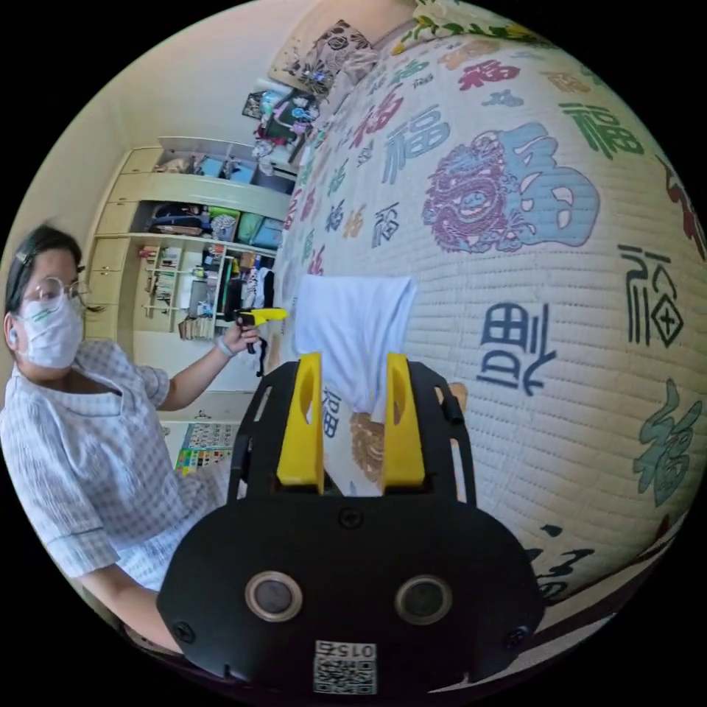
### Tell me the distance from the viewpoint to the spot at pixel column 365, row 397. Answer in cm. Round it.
The range from the camera to the spot at pixel column 365, row 397 is 25 cm.

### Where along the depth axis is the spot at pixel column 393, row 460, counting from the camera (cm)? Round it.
The camera is separated from the spot at pixel column 393, row 460 by 6 cm.

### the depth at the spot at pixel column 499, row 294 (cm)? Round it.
The spot at pixel column 499, row 294 has a depth from the camera of 14 cm.

